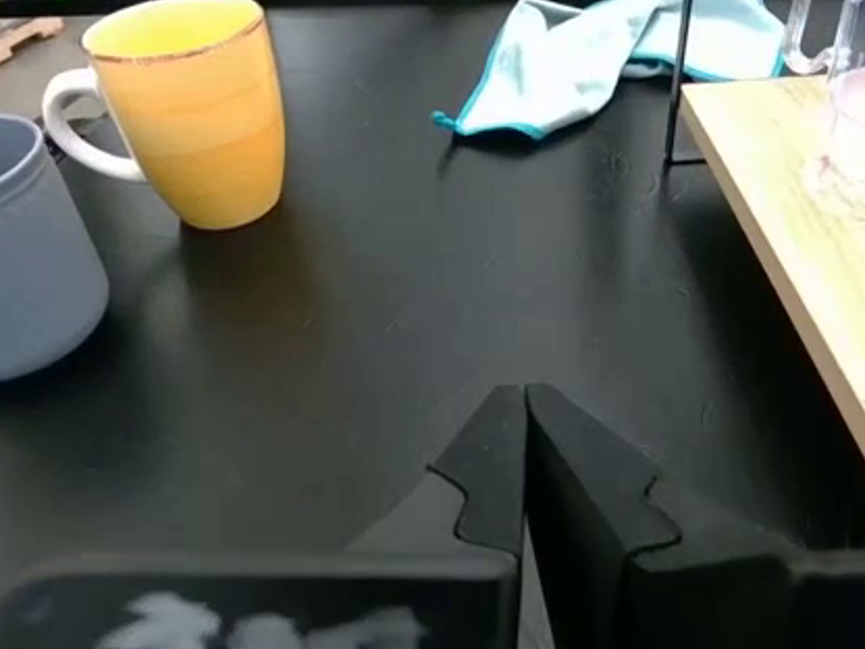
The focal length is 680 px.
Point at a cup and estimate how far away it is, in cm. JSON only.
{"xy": [181, 73], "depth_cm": 29.9}
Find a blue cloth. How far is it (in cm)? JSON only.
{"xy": [568, 50], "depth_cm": 47.6}
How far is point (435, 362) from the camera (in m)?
0.29
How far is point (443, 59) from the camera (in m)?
0.53
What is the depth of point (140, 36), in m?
0.34
